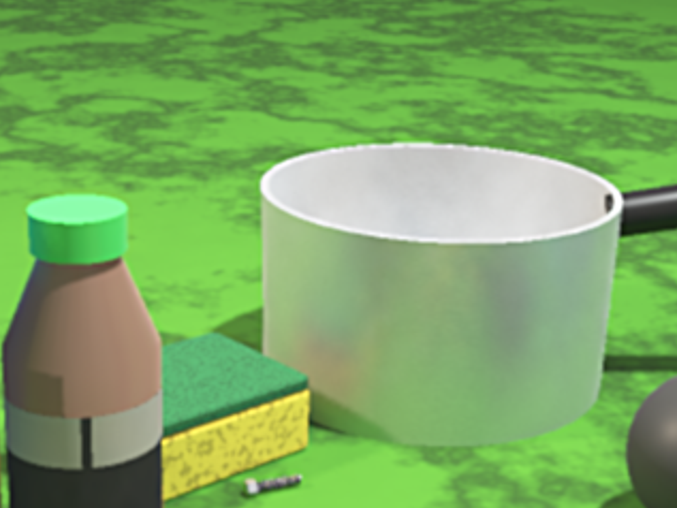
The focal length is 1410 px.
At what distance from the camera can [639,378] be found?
697 millimetres

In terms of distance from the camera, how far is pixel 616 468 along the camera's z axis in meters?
0.603

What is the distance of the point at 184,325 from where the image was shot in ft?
2.463

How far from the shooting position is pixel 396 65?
1472 mm

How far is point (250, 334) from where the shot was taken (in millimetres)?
741

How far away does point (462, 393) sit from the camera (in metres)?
0.612
